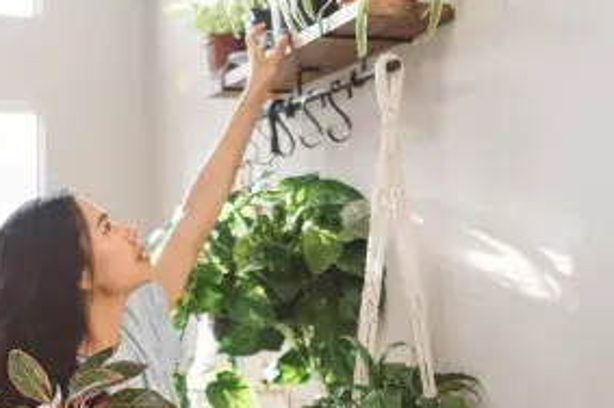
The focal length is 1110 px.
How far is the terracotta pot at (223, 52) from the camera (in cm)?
230.0
